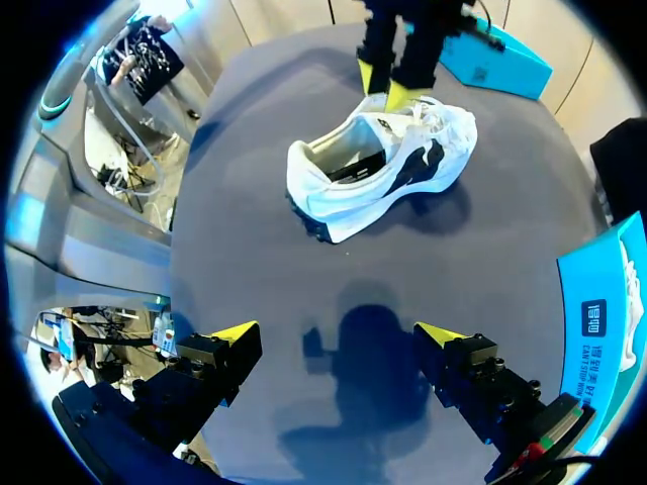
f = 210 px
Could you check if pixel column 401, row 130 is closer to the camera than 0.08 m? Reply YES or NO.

NO

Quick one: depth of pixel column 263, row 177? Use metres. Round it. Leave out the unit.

0.30

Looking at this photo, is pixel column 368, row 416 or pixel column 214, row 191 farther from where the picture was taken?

pixel column 214, row 191

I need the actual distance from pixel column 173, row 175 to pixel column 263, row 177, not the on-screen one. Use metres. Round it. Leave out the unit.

1.87

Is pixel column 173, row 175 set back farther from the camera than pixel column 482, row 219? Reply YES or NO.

YES

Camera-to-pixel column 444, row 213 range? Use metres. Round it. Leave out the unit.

0.25

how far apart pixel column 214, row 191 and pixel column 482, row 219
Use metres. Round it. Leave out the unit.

0.42

